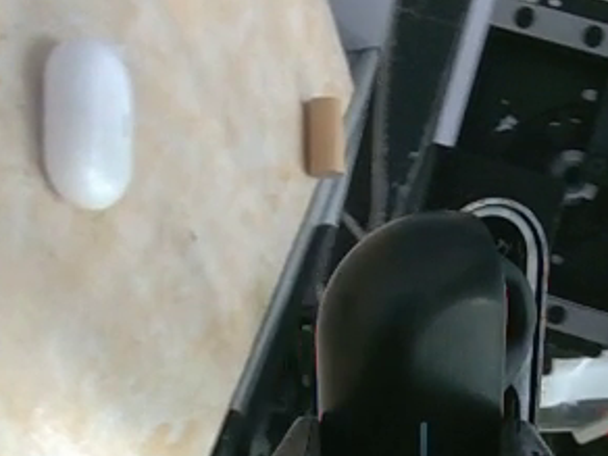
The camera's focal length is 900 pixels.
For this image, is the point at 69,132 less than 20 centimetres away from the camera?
No
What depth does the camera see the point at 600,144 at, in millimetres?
The camera is 244 millimetres from the point at 600,144.
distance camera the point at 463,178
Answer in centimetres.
Somewhere near 25.9 centimetres.
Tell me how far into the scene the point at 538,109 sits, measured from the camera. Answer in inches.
Depth: 10.3 inches.
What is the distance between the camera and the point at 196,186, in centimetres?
Roughly 47.9 centimetres.
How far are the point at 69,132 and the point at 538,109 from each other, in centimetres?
I get 18.5 centimetres.
